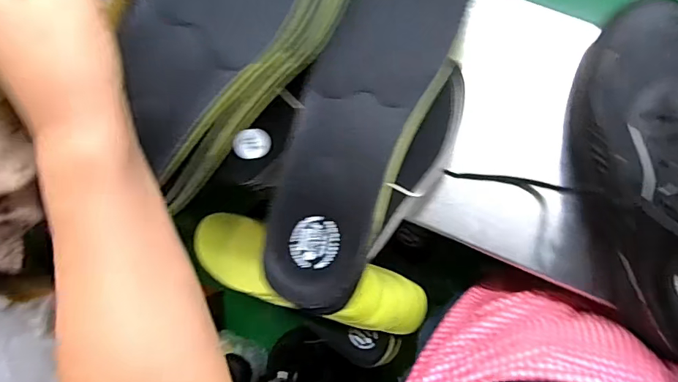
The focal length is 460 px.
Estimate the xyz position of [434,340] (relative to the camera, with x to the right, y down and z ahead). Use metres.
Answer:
(0.096, 0.151, 0.445)

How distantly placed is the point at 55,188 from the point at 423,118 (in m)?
0.246

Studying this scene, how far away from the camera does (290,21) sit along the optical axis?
0.357 meters

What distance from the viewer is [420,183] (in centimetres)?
39.2

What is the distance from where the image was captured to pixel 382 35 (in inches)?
14.73

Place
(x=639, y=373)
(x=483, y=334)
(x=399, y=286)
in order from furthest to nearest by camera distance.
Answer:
(x=399, y=286)
(x=483, y=334)
(x=639, y=373)

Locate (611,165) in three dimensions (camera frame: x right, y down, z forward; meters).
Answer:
(0.212, -0.020, 0.327)

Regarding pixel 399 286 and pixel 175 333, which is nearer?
pixel 175 333

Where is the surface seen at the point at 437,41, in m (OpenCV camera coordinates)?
(0.079, -0.119, 0.356)

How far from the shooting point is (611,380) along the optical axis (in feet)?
1.007

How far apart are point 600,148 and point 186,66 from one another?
328mm

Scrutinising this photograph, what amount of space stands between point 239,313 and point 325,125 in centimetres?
102.1

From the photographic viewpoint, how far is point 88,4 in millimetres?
237

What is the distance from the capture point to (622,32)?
344 millimetres

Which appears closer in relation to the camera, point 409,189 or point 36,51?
point 36,51

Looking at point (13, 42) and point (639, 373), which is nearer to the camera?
point (13, 42)

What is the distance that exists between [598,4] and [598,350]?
0.334 m

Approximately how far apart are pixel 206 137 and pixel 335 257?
0.135 meters

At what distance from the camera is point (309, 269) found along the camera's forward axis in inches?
14.71

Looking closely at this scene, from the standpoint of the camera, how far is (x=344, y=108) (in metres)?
0.365

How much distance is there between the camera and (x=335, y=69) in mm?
377

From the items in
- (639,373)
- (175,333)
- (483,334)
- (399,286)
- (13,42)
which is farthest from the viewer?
(399,286)

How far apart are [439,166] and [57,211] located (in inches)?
10.88
